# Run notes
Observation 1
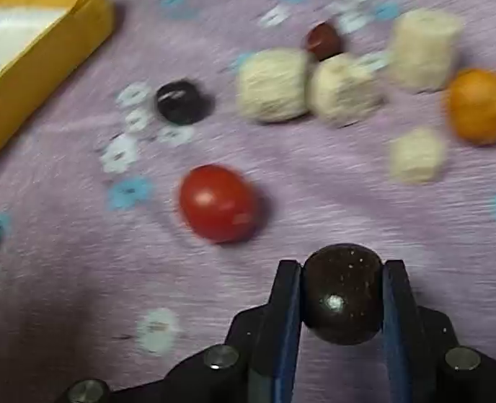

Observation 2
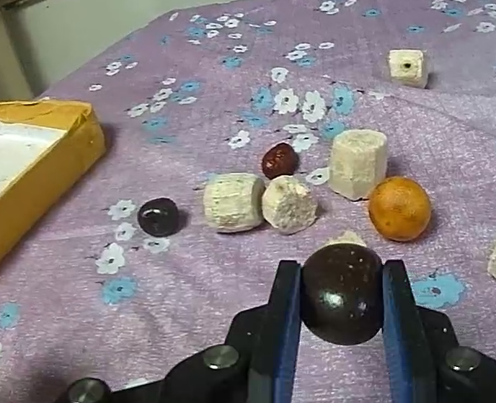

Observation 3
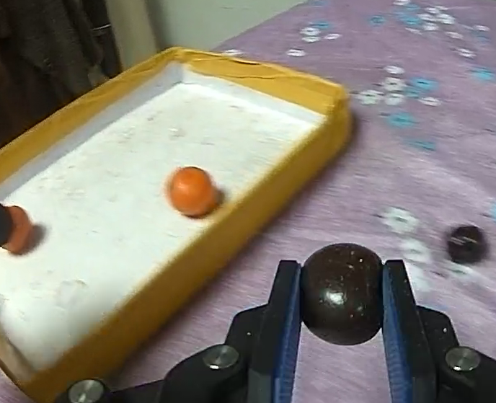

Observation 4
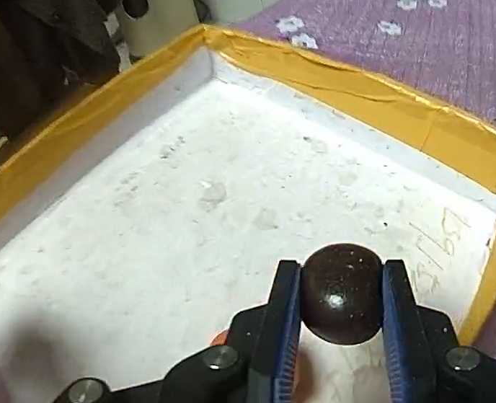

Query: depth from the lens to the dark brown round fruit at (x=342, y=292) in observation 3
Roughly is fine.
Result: About 104 millimetres
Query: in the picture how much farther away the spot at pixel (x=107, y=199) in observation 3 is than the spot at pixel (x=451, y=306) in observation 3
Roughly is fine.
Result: About 125 millimetres
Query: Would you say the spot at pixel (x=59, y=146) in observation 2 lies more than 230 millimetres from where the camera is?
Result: Yep
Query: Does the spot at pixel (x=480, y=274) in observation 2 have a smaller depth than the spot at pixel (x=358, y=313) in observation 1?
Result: Nope
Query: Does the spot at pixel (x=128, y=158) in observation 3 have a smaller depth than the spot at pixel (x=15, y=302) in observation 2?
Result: Nope
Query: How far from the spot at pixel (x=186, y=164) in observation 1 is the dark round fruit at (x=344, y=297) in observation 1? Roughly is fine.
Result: About 115 millimetres
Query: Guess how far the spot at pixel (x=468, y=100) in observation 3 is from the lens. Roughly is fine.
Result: About 358 millimetres
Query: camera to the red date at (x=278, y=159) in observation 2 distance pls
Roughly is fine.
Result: About 275 millimetres
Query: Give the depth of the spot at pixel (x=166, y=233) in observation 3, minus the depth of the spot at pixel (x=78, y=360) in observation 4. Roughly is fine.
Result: 116 millimetres
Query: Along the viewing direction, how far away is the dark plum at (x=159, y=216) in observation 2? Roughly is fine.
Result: About 259 millimetres
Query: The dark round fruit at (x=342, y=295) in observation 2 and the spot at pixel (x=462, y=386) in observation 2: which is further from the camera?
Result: The dark round fruit at (x=342, y=295) in observation 2
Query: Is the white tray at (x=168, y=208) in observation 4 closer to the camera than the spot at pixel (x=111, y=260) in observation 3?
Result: Yep
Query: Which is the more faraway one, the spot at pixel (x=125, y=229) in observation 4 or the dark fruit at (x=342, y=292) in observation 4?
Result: The spot at pixel (x=125, y=229) in observation 4
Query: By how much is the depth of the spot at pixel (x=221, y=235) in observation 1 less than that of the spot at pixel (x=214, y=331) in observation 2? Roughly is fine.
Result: 40 millimetres
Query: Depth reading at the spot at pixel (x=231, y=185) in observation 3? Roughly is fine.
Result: About 328 millimetres
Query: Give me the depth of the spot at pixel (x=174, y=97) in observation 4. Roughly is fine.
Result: About 280 millimetres
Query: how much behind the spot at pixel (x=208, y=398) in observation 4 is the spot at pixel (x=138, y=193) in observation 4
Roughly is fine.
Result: About 172 millimetres
